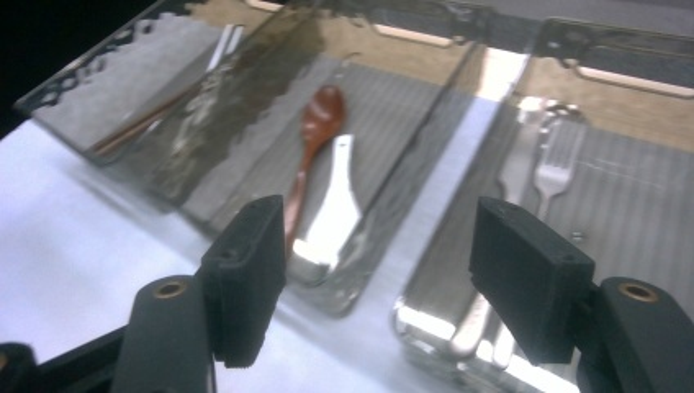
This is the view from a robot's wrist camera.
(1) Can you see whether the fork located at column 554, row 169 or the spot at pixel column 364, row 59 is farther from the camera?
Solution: The spot at pixel column 364, row 59
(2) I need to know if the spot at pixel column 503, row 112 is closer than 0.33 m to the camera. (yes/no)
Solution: Yes
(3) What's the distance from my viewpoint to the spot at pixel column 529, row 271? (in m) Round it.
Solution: 0.08 m
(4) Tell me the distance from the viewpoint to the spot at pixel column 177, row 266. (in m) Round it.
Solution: 0.29 m
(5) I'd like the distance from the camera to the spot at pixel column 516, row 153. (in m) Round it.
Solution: 0.29 m
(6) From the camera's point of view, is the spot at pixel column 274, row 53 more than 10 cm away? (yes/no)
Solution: Yes
